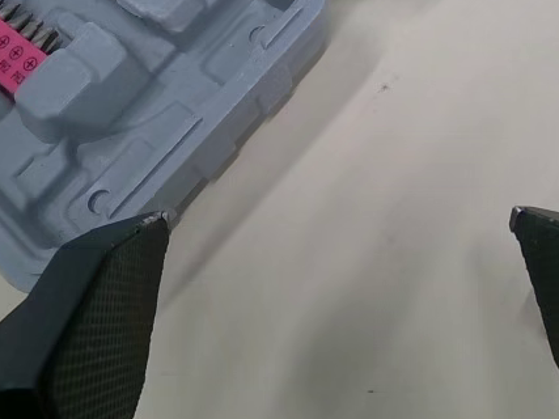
How far are the point at (426, 121) and the point at (111, 320) from each other? Answer in centimetres. Round it.
11 cm.

the camera and the point at (373, 259) less than 6 cm apart? (Y/N)
N.

What's the depth to the point at (111, 320)? Answer in centimetres. Round it.
7 cm.

The point at (32, 87) — depth? Answer in centimetres. Round it.
16 cm.

Any idea how far the point at (32, 87) is from the point at (161, 115)? Answer in centimetres. Round it.
4 cm.

Compute the depth of the point at (426, 121) in camera coordinates. Answer in centimetres. Round it.
15 cm.

What's the length of the vector from the point at (445, 241) to the point at (312, 250)? Answer in centimetres. Round it.
4 cm.

